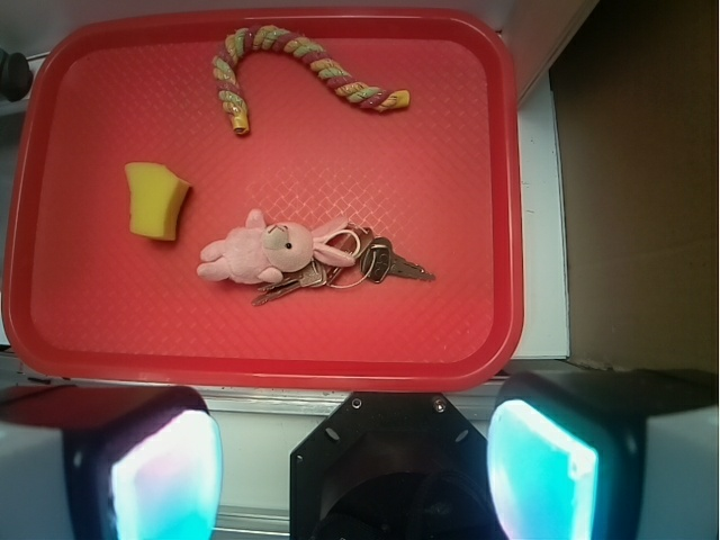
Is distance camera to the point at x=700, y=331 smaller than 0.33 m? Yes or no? yes
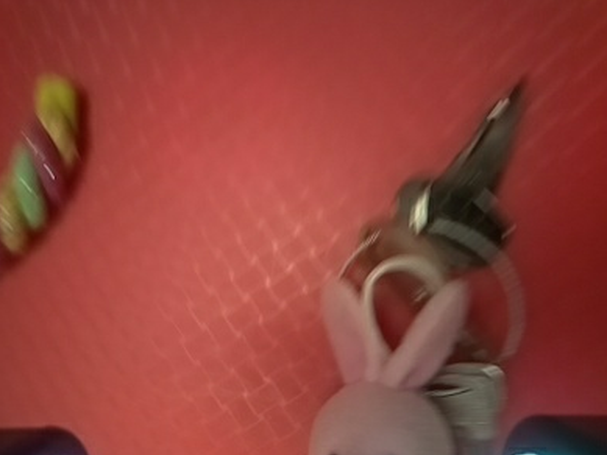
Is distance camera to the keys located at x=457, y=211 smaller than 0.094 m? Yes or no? no
